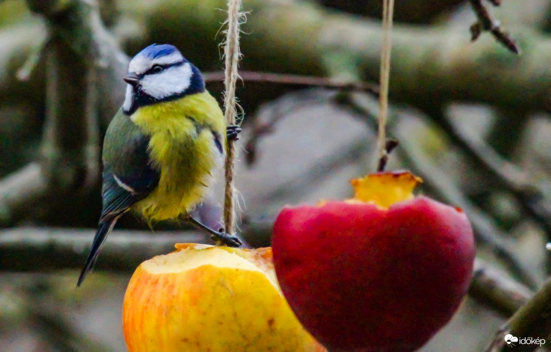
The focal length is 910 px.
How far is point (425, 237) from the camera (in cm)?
24.8
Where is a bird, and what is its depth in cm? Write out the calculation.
Pixel: (161, 146)
Edges: (80, 285), (179, 51)
Size in the image = √((179 - 80)² + (285 - 51)²) = 254 px
True size ≈ 10.3 cm
Distance = focal length · true size / size in the image = 910 · 10.3 / 254 = 36.9 cm
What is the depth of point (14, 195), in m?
0.508
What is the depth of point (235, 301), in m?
0.280
